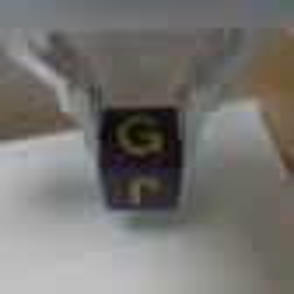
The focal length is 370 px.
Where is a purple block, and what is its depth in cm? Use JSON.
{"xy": [145, 162], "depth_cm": 17.8}
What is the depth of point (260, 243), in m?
0.198
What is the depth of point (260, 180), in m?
0.220
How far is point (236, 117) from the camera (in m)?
0.246
